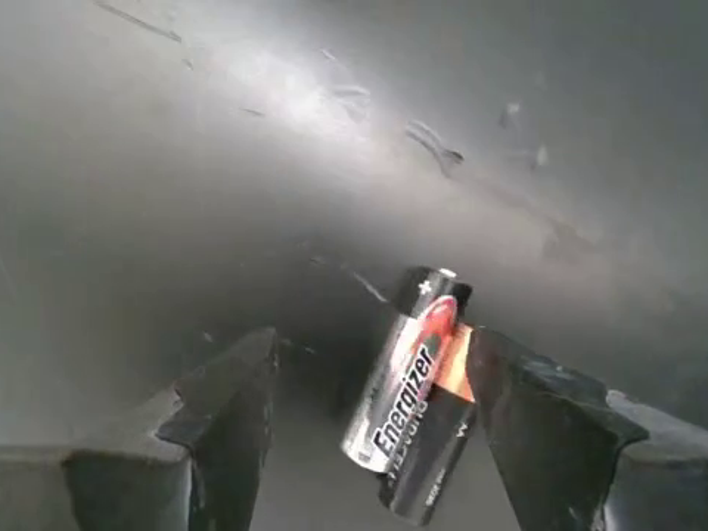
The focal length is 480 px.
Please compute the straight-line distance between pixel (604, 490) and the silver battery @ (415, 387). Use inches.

approx. 2.2 inches

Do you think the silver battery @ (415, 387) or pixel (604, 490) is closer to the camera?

pixel (604, 490)

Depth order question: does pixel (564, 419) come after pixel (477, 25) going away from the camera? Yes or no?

no

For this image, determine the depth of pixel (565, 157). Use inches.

approx. 4.9 inches

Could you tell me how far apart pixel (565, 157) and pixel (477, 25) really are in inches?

approx. 1.6 inches

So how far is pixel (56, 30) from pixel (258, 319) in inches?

approx. 3.6 inches

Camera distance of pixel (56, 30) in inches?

approx. 4.6 inches

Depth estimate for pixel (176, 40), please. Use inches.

approx. 4.7 inches

